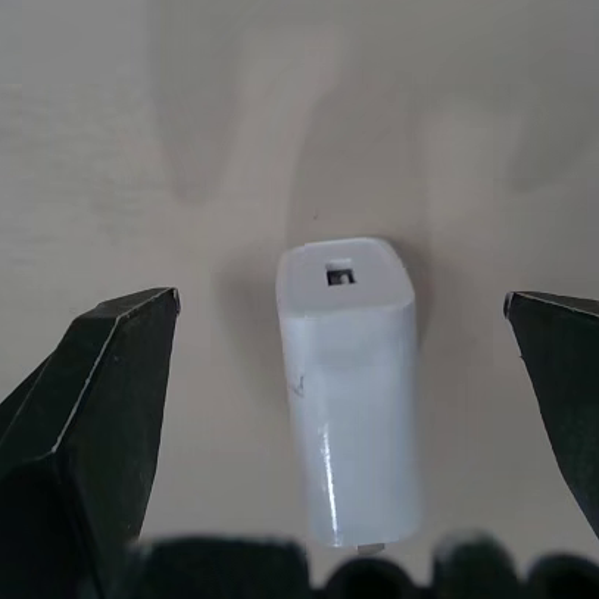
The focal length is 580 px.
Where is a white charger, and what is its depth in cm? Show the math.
Pixel: (349, 395)
Edges: (338, 241), (376, 543)
Size in pixels = sqrt((376 - 338)^2 + (543 - 241)^2) = 304 px
True size ≈ 5.5 cm
Depth = focal length * true size / size in pixels = 580 * 5.5 / 304 = 10.5 cm
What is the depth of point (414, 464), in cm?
10.4
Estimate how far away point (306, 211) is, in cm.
11.8
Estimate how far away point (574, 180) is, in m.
0.116
